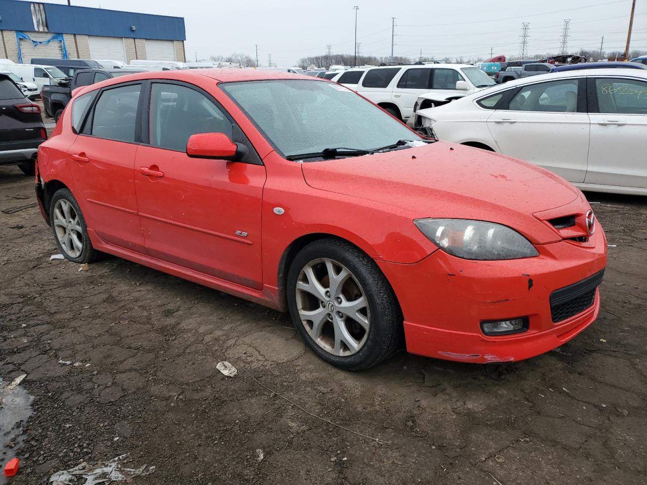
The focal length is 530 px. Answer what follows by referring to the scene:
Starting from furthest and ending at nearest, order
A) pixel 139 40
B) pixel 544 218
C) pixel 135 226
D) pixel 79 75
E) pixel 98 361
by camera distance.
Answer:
pixel 139 40, pixel 79 75, pixel 135 226, pixel 98 361, pixel 544 218

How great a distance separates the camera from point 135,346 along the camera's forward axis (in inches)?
133

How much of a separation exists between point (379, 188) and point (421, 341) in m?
0.81

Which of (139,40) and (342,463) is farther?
(139,40)

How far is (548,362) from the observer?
3.04 meters

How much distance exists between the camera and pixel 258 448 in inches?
94.8

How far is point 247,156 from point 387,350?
1.42m

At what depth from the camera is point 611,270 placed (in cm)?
435

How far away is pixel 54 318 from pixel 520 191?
3.23 m

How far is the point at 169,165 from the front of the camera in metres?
3.61

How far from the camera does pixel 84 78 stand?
45.4 ft

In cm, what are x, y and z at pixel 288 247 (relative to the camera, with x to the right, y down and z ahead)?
(-20, 3, 304)

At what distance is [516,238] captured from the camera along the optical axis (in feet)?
8.33

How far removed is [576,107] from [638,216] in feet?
4.71

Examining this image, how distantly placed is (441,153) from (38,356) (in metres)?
2.84

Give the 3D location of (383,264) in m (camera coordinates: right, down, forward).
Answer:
(0.30, 0.11, 2.62)

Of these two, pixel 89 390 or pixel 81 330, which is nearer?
pixel 89 390

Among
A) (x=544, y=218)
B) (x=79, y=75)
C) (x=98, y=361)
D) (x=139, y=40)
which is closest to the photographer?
(x=544, y=218)

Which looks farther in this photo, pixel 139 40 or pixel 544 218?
pixel 139 40

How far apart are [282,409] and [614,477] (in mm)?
1486

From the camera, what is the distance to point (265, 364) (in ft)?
10.2

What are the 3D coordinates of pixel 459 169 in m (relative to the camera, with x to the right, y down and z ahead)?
(0.79, -0.42, 3.08)

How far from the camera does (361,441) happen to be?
2426 mm
